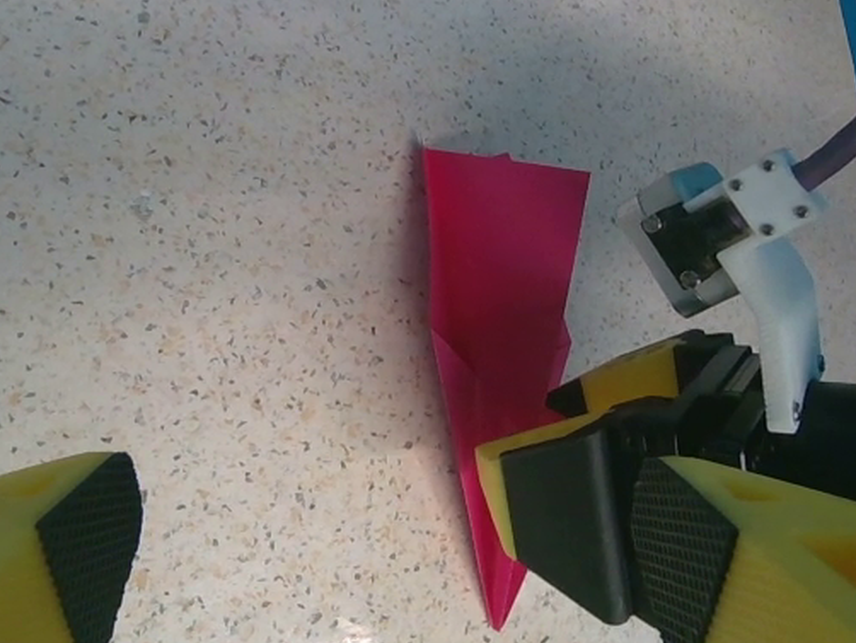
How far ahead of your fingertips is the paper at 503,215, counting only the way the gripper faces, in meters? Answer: 0.216
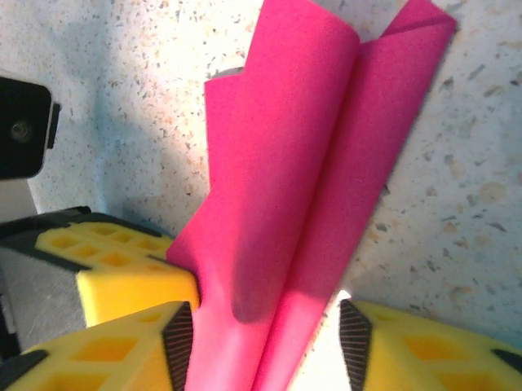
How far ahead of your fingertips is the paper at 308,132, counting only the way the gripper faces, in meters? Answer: 0.011
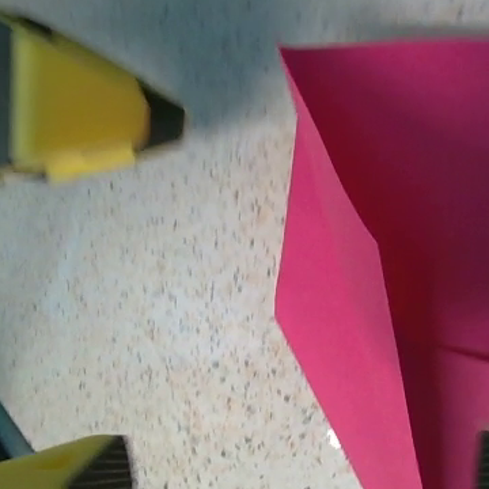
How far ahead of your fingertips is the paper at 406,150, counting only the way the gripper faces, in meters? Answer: 0.107
